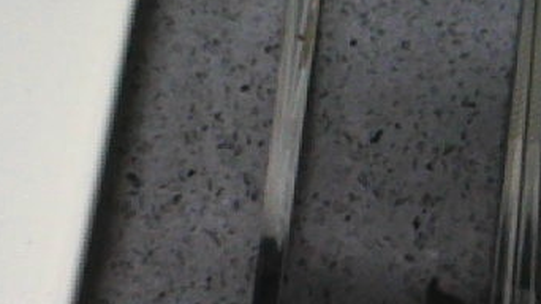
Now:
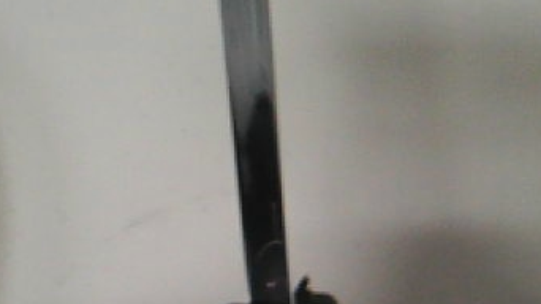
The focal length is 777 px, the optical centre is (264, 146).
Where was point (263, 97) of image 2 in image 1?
moved
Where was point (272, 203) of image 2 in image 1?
moved
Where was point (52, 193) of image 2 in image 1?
out of view
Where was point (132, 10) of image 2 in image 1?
out of view
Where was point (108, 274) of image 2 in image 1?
out of view
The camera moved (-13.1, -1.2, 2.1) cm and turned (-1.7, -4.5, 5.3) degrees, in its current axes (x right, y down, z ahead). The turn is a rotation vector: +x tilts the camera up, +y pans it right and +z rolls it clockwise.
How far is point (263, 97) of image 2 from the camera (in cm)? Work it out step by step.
Same point in image 1: it moved, so can't triangulate
Depth by eye: about 9.1 cm
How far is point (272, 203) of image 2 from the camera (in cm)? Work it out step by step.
Same point in image 1: it moved, so can't triangulate
Depth by eye: about 9.7 cm
